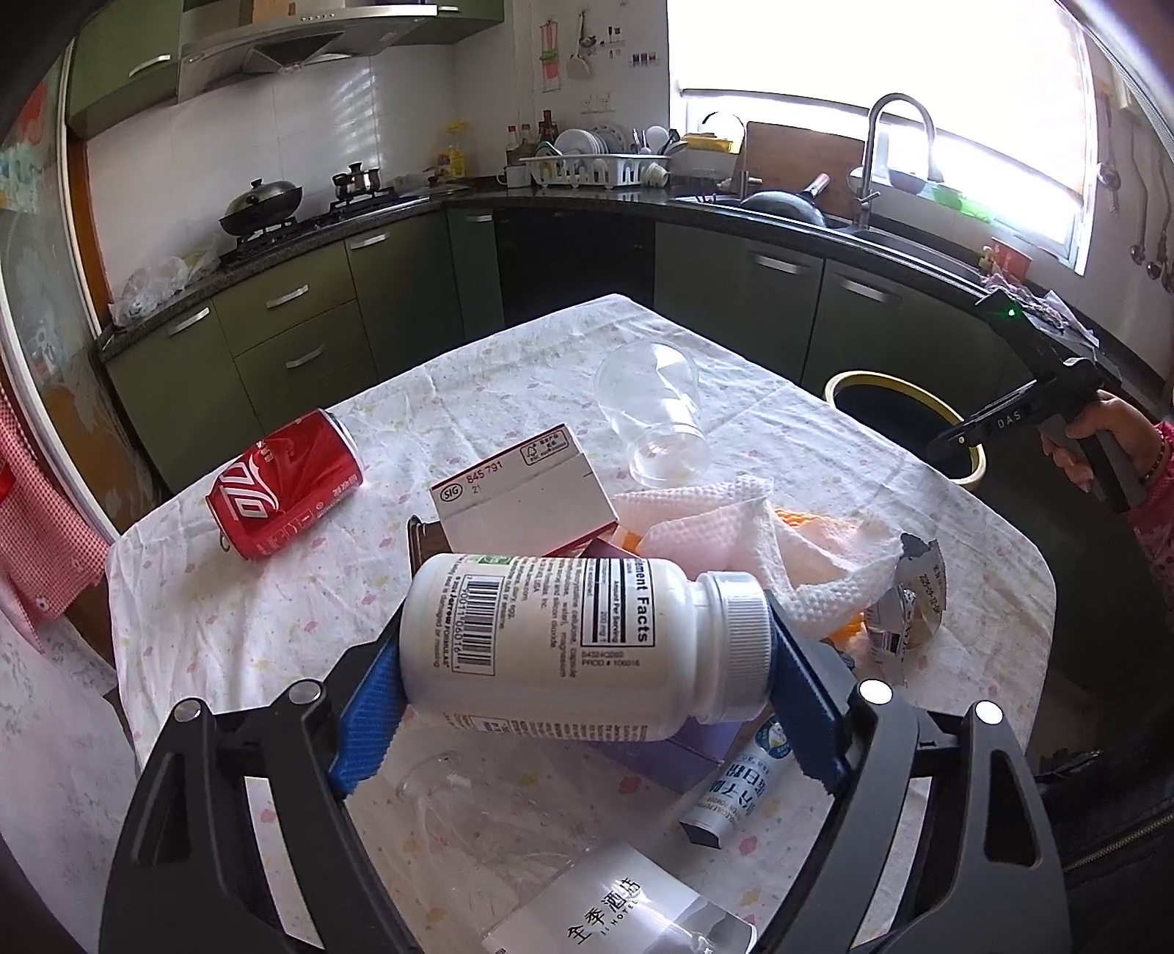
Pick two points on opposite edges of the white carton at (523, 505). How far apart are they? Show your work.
Actual size ~ 5.2 cm
Edges: (448, 542), (594, 472)
Size in pixels = sqrt((594 - 448)**2 + (542 - 472)**2) = 162 px
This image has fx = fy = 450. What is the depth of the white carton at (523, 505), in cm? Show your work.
Distance = focal length * actual size / size in pixels = 450 * 5.2 / 162 = 14.4 cm
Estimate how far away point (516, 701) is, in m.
0.09
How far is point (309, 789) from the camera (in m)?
0.04
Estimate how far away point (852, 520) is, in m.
0.27
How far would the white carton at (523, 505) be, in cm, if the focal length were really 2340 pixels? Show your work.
Distance = focal length * actual size / size in pixels = 2340 * 5.2 / 162 = 75.1 cm
